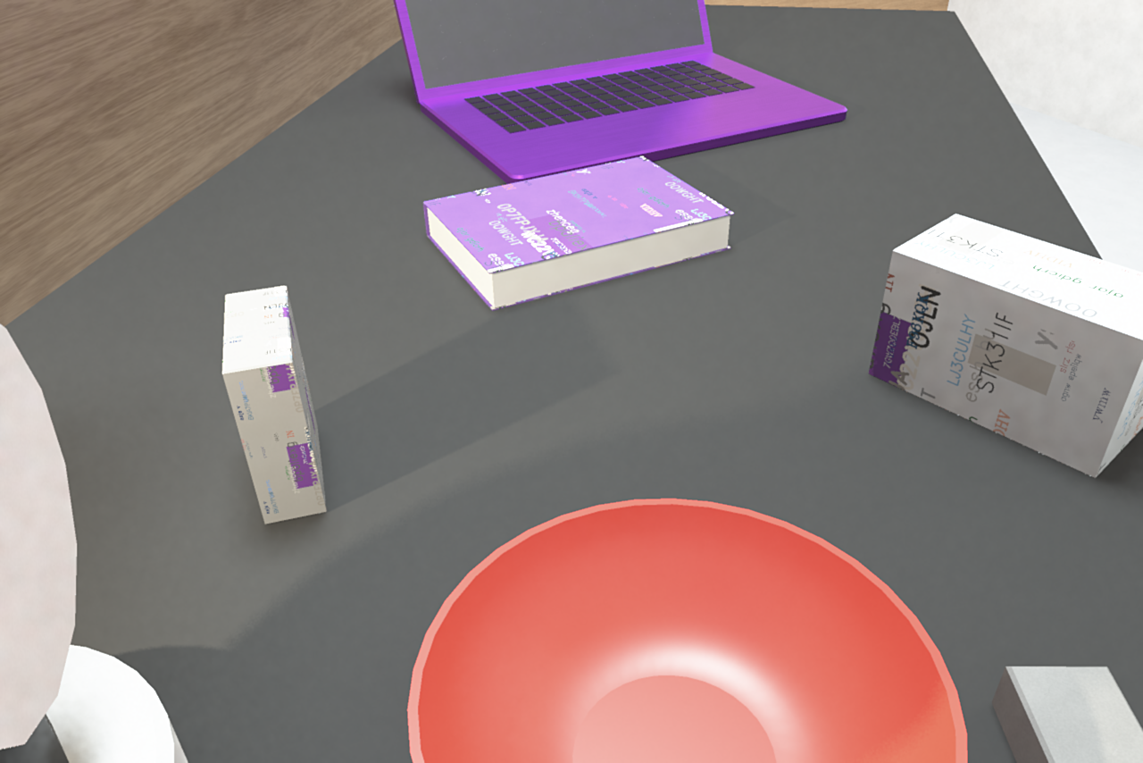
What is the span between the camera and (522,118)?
830mm

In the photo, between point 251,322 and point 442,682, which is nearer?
point 442,682

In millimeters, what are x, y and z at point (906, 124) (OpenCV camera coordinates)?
(307, -235, 835)

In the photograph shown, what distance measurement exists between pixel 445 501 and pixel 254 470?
0.280ft

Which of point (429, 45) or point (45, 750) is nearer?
point (45, 750)

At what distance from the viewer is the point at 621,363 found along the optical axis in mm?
517

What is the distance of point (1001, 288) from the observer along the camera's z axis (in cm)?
42.5

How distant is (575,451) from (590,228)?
8.00 inches

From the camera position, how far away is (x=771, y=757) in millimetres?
308

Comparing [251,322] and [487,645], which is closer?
[487,645]

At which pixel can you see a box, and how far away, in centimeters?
[272, 404], 37.9 centimeters

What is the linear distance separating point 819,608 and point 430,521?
0.574 ft

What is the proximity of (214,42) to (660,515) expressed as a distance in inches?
29.72

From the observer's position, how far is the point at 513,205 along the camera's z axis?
0.636 metres

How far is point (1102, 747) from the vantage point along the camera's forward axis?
28.8 centimetres

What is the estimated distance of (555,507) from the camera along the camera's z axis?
0.419 meters

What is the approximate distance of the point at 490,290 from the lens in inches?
22.32

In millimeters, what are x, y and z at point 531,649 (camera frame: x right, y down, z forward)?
(-14, 98, 332)
